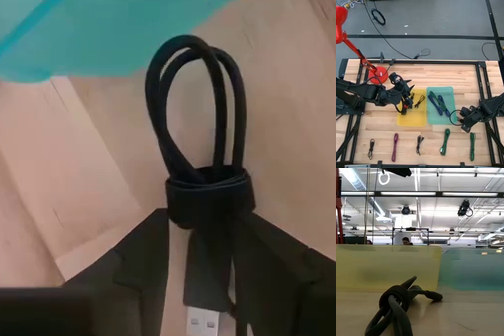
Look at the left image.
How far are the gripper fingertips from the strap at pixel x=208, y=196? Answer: 0.016 meters.
